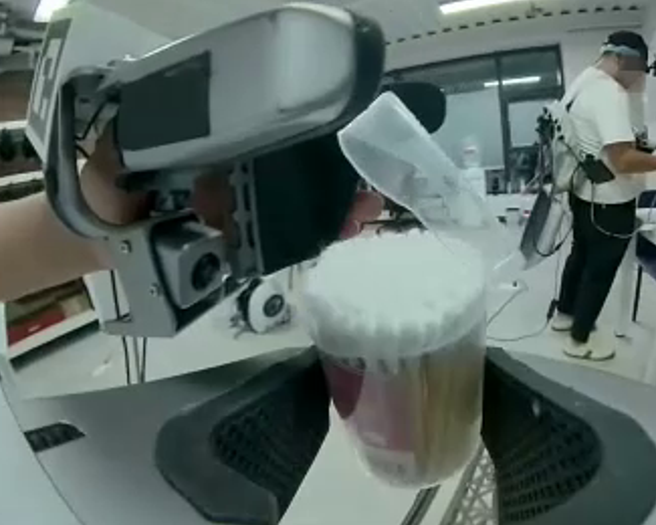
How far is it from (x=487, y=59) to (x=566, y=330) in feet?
12.539

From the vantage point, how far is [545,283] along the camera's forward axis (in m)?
2.024

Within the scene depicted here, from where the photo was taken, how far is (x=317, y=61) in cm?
6.3

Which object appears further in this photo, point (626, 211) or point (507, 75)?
point (507, 75)

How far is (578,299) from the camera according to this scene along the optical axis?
1.279m

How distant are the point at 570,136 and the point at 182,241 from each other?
57.04 inches

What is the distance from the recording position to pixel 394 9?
103.91 inches

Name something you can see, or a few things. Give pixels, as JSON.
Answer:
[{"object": "clear cotton swab container", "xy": [400, 366]}]

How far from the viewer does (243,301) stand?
2288mm

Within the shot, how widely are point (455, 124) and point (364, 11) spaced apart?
2.101 metres

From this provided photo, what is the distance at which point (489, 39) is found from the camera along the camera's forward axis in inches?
118.73

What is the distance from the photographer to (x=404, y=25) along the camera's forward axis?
3062 millimetres

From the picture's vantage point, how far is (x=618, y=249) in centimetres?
100.8

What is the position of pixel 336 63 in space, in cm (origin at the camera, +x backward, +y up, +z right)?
(-6.3, 4.6, 0.0)

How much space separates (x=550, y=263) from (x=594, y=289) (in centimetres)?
132.9

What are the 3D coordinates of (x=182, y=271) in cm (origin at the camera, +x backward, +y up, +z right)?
(-11.5, -0.4, -5.4)

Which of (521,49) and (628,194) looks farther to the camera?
(521,49)
